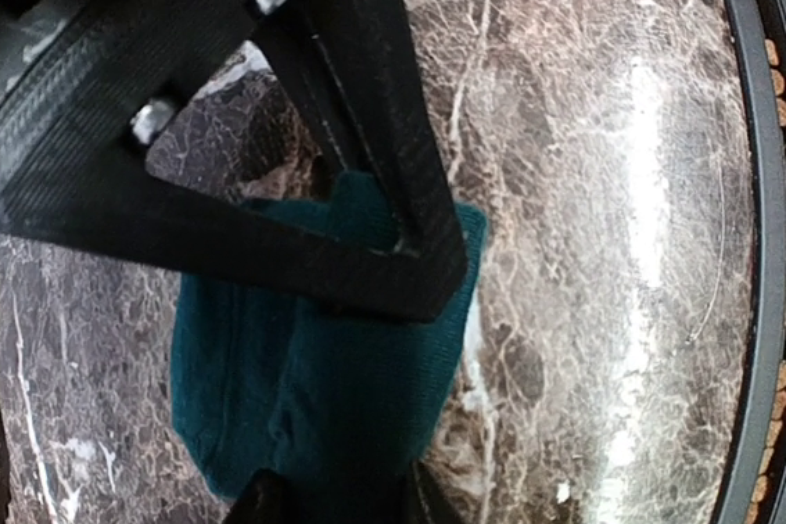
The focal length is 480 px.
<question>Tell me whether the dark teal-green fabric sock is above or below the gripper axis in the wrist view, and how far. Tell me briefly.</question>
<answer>Around 1.6 cm up, I think.</answer>
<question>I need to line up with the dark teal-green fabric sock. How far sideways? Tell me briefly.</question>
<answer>For the dark teal-green fabric sock: 0.5 cm left.</answer>
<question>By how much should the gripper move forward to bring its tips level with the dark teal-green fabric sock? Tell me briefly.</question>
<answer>Roughly 1.0 cm ahead of the tips.</answer>
